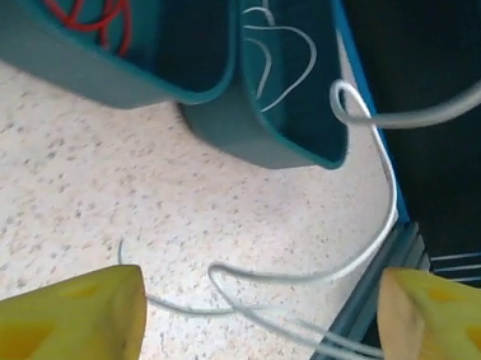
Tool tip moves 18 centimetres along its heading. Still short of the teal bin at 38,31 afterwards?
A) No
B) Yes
A

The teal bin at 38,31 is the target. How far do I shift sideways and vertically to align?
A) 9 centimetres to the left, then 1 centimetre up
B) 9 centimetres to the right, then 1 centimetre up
A

